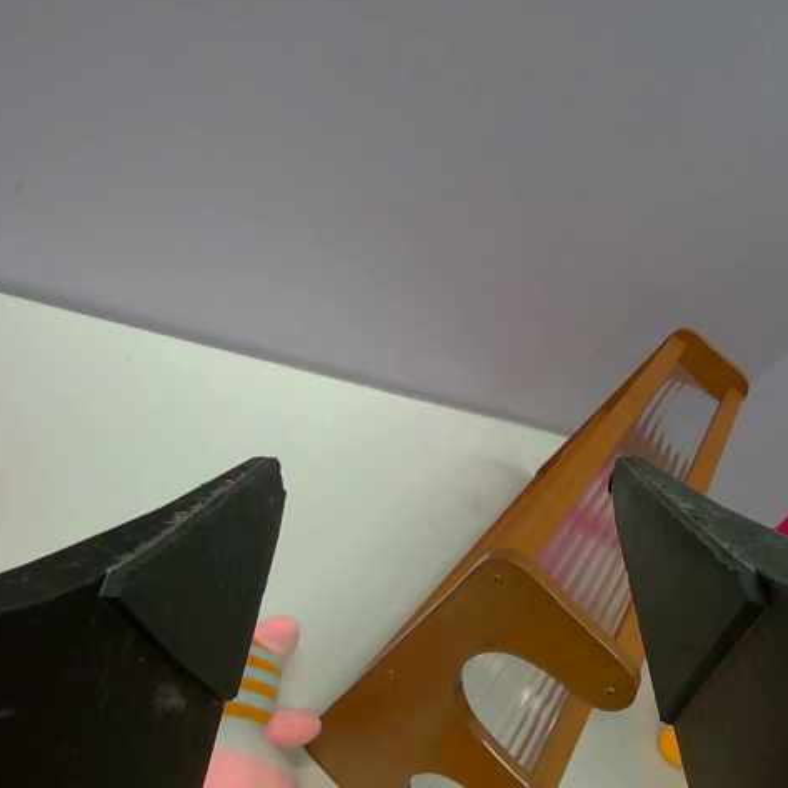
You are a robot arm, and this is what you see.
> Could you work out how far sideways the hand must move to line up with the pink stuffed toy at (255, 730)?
left 5.7 inches
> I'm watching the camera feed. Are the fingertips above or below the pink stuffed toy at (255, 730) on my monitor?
above
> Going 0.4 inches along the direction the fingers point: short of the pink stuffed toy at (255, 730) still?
yes
